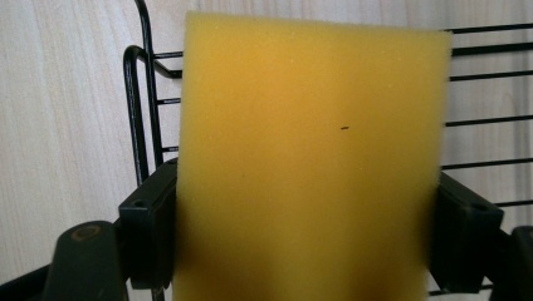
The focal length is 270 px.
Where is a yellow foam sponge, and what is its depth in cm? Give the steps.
Position in the image: (308, 163)
Endpoints: (178, 156), (438, 170)
Span in pixels = √((438 - 178)² + (170 - 156)²) = 260 px
Physical span ≈ 6.2 cm
Depth = focal length × physical span / span in pixels = 270 × 6.2 / 260 = 6.4 cm
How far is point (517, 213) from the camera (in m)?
0.15
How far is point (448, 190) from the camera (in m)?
0.07
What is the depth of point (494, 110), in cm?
14.5
